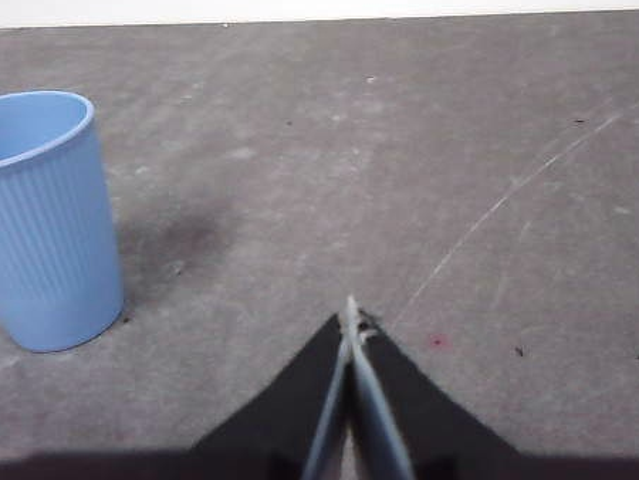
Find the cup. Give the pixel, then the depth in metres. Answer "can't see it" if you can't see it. column 20, row 223, 0.240 metres
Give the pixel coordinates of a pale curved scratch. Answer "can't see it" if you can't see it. column 548, row 164
